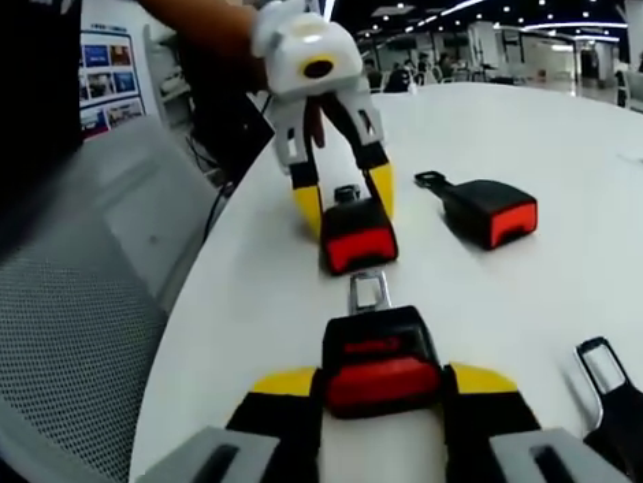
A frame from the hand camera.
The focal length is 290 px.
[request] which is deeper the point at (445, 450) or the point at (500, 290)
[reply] the point at (500, 290)
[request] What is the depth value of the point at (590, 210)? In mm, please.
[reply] 169 mm
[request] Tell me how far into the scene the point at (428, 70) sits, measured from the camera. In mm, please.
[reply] 4459 mm
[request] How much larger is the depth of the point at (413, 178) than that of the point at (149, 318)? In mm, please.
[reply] 94 mm
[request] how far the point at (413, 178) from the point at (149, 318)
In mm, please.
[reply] 304 mm
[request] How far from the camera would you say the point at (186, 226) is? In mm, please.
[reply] 326 mm
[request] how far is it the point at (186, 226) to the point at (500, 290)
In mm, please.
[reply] 328 mm
